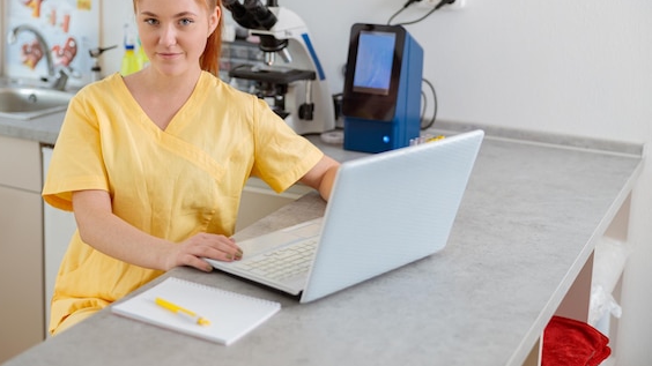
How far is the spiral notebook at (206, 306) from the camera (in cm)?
147.5
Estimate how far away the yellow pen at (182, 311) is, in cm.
145.2
